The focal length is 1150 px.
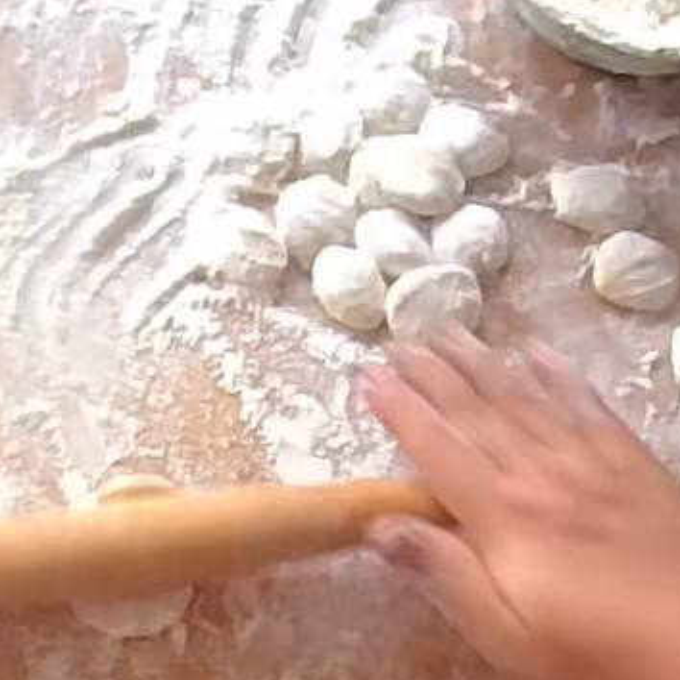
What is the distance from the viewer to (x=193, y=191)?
456 millimetres

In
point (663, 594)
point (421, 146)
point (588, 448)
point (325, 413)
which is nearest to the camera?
point (663, 594)

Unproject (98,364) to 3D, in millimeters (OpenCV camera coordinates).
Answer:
(-90, 9, 422)

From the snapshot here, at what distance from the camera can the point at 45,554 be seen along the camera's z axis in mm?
360

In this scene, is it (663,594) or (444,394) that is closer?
(663,594)

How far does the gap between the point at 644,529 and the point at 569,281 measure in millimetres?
135

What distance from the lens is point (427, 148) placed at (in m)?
0.466

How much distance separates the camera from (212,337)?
1.415ft

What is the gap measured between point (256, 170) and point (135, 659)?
0.196m

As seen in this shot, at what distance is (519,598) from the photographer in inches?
13.62

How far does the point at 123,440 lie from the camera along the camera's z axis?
0.409 m

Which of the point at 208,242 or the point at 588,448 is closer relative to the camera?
the point at 588,448

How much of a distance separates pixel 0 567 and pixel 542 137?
28.0 cm

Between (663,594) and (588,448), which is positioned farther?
(588,448)

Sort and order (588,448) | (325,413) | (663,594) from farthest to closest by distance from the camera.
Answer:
(325,413), (588,448), (663,594)

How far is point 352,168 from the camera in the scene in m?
0.462

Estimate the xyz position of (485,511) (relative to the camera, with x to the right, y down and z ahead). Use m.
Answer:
(0.045, 0.054, 0.363)

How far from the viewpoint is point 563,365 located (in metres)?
0.396

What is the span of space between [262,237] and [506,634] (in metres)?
0.179

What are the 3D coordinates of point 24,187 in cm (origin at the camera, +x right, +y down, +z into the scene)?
(-12.4, -6.0, 44.9)

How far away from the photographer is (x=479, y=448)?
374 millimetres

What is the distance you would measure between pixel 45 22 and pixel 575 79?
224 mm

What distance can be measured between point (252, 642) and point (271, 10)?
0.877ft
